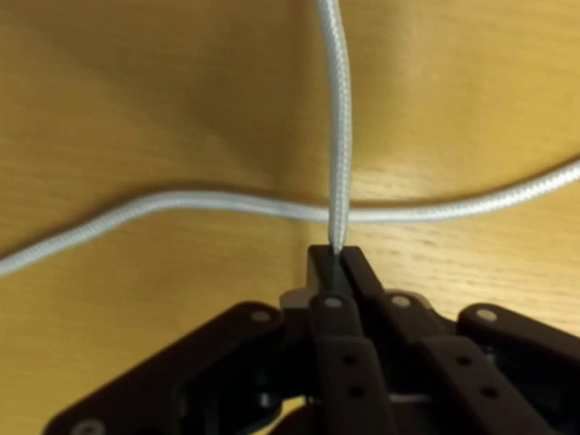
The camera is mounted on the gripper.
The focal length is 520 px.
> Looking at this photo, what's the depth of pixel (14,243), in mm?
202 millimetres
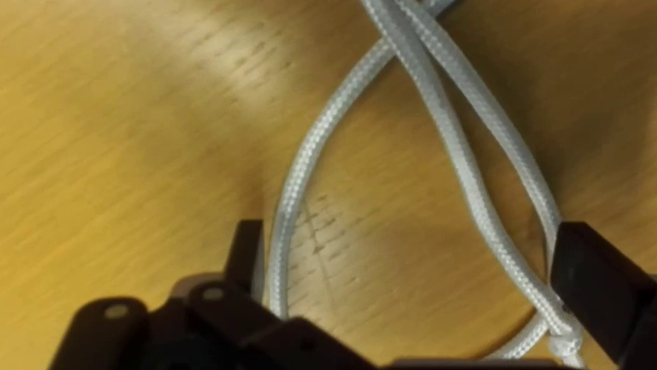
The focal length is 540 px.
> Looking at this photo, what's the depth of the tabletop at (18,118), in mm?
156 millimetres
